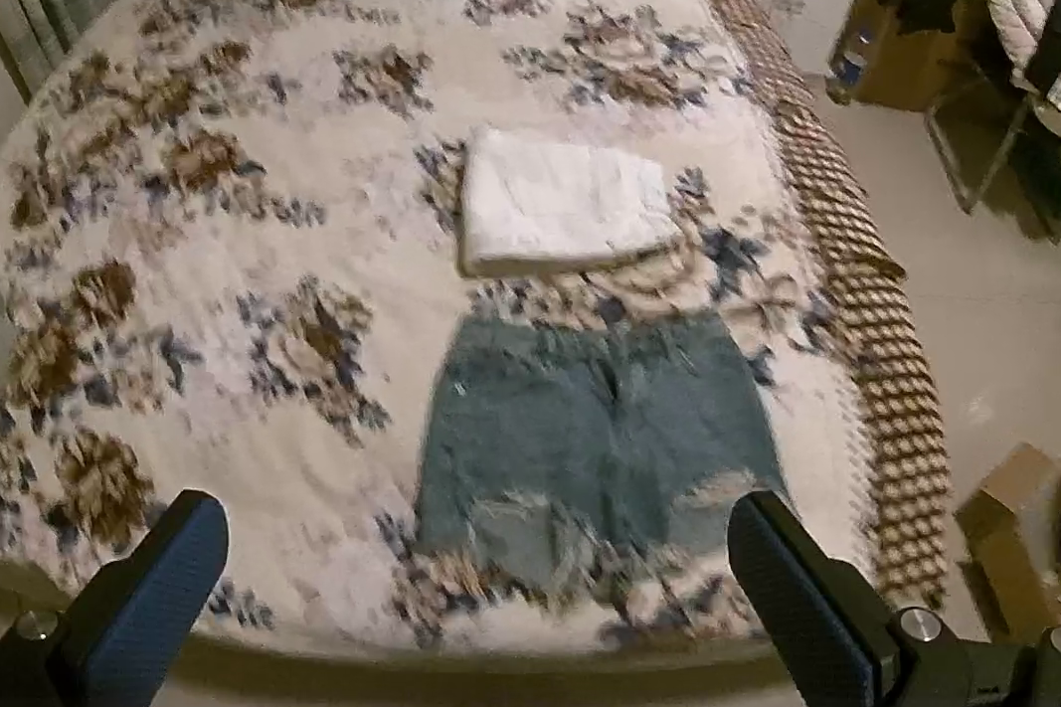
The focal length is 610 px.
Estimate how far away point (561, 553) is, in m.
0.674
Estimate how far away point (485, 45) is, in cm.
118.6
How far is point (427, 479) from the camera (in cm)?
72.7
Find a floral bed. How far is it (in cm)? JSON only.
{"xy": [232, 198], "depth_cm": 97.4}
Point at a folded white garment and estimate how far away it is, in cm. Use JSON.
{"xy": [565, 203], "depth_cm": 90.2}
